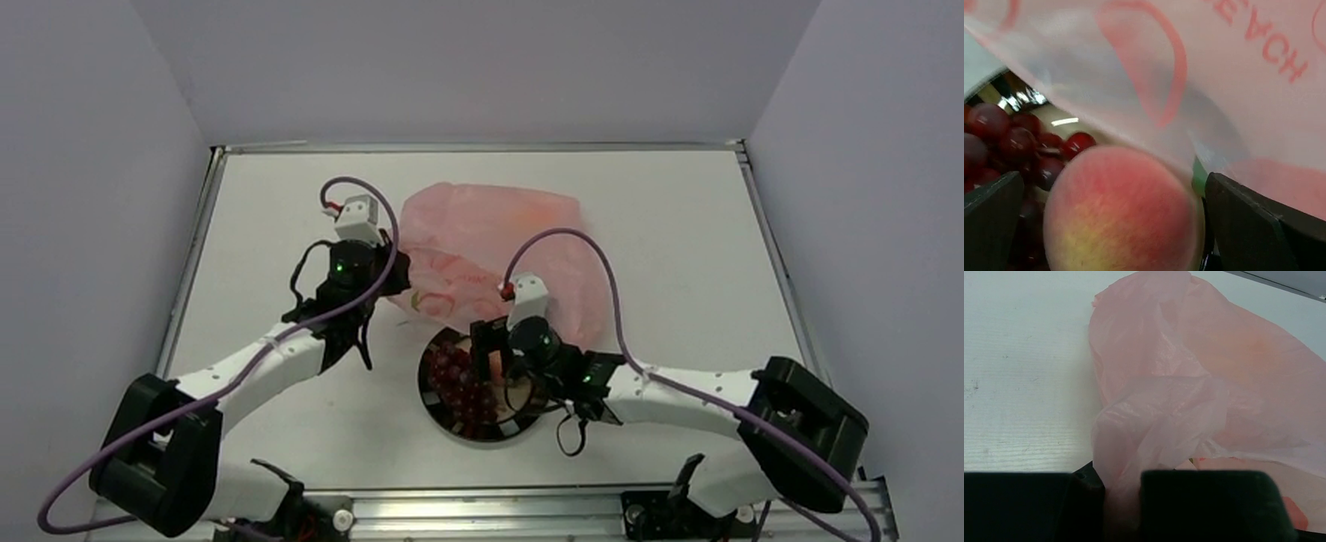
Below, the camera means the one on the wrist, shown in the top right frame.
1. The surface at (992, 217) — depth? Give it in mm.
about 109 millimetres
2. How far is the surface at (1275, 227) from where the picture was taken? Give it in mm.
about 87 millimetres
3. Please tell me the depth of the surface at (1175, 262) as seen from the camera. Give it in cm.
about 13.5 centimetres
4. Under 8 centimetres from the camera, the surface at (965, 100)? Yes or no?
no
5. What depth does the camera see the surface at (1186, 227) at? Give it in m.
about 0.138 metres
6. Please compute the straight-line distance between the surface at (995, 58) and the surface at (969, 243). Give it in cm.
about 17.7 centimetres
